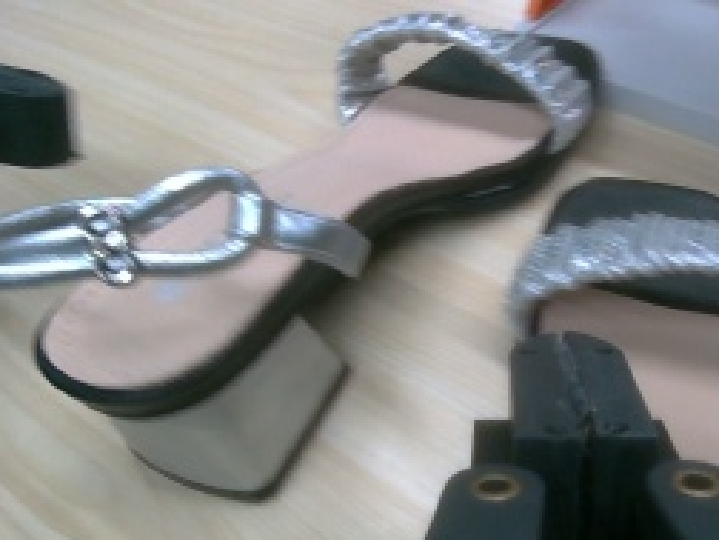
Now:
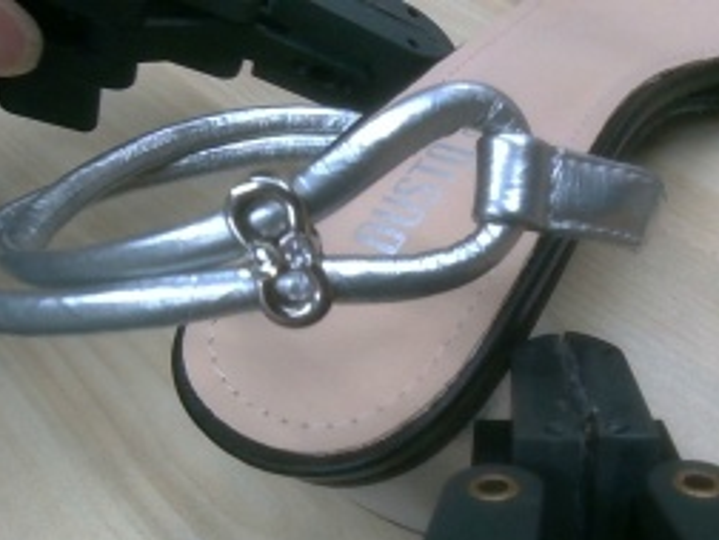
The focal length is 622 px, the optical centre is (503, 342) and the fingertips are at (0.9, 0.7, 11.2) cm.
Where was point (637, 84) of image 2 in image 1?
[382, 190]
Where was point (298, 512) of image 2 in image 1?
[125, 490]
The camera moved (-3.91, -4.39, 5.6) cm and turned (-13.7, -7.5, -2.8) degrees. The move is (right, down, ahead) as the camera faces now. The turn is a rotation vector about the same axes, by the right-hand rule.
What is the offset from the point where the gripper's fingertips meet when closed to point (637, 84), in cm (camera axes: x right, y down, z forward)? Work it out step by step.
In image 1: (382, 190)
Lens distortion: small
Corrected for the turn = (382, 190) rotated by (13.7, 7.5, 2.8) degrees = (470, 19)
Disparity in x = 470 - 637 = -167 px
Pixels from centre = 470 - 503 = -33 px
Depth = (focal length * move right - pixels from centre * move ahead) / disparity = (622 * (-3.91) - (-33) * 5.6) / (-167) = (-2432.02 - (-184.8)) / (-167) = -2247.22 / (-167) = 13.5 cm
Right of the camera = (x - centre x) * depth / focal length = (637 - 503) * 13.5 / 622 = 2.9 cm
Down from the camera = (y - centre y) * depth / focal length = (84 - 342) * 13.5 / 622 = -5.6 cm
Offset = (right, down, depth) - fingertips = (2.9, -5.6, 13.5) - (0.9, 0.7, 11.2) = (2.0, -6.3, 2.3) cm
Between the fingers? no
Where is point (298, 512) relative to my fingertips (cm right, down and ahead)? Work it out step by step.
In image 1: (125, 490)
Lens distortion: small
Corrected for the turn = (125, 490) rotated by (13.7, 7.5, 2.8) degrees = (233, 319)
Disparity in y = 319 - 512 = -193 px
Pixels from centre = 319 - 342 = -23 px
Depth = (focal length * move down - pixels from centre * move ahead) / disparity = (622 * (-4.39) - (-23) * 5.6) / (-193) = (-2730.58 - (-128.8)) / (-193) = -2601.78 / (-193) = 13.5 cm
Right of the camera = (x - centre x) * depth / focal length = (298 - 503) * 13.5 / 622 = -4.4 cm
Down from the camera = (y - centre y) * depth / focal length = (512 - 342) * 13.5 / 622 = 3.7 cm
Offset = (right, down, depth) - fingertips = (-4.4, 3.7, 13.5) - (0.9, 0.7, 11.2) = (-5.3, 3.0, 2.3) cm
Between the fingers? no
